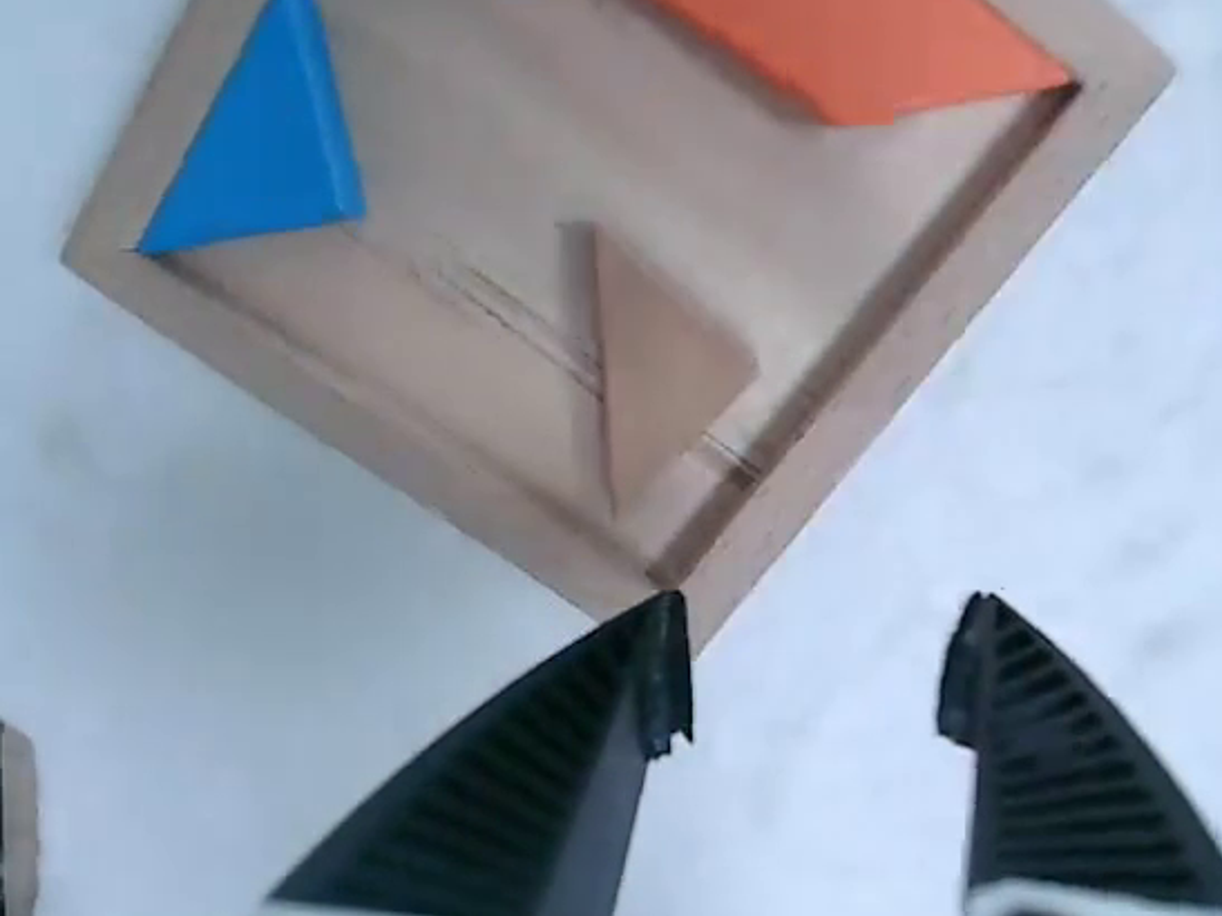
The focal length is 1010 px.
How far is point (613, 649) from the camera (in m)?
0.118
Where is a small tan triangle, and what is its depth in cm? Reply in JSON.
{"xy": [678, 369], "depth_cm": 17.5}
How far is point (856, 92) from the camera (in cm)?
15.7
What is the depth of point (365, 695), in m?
0.194
